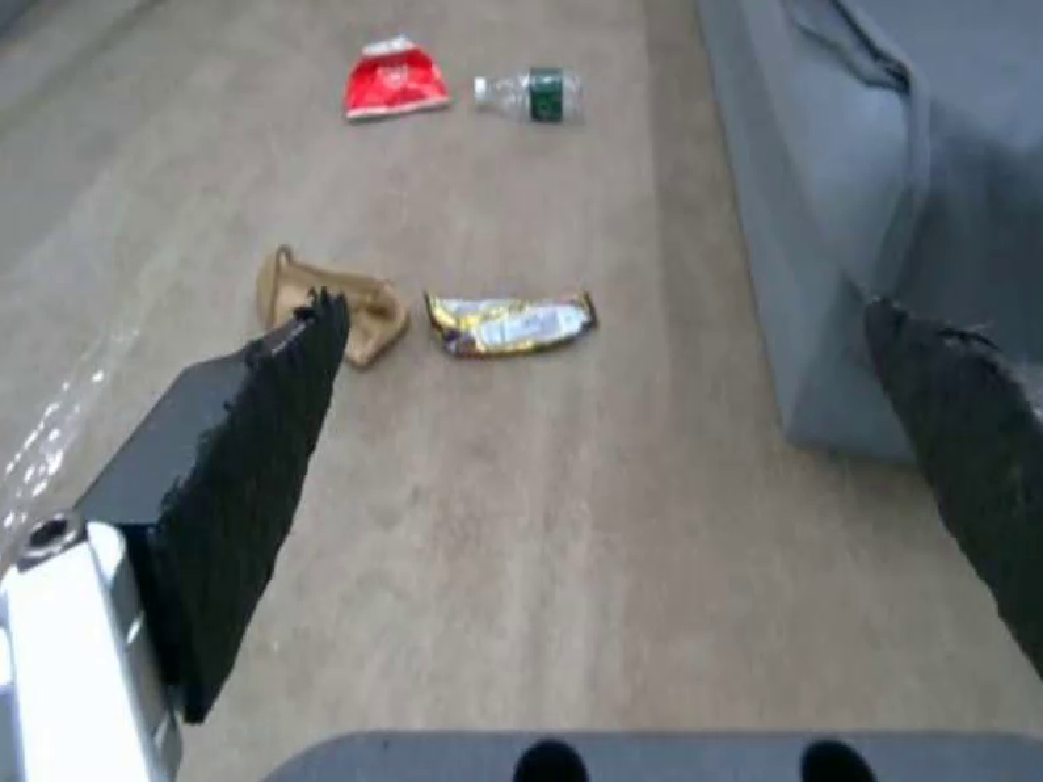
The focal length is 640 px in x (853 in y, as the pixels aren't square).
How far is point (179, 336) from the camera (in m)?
0.702
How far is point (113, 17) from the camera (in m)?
1.161
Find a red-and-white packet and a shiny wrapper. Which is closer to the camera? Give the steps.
Red-and-white packet: pixel (395, 82), depth ≈ 103.7 cm
Shiny wrapper: pixel (509, 323), depth ≈ 74.5 cm
Compare the depths: 74.5 < 103.7
Answer: shiny wrapper
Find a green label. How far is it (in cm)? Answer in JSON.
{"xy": [547, 95], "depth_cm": 104.4}
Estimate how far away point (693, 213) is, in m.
0.951
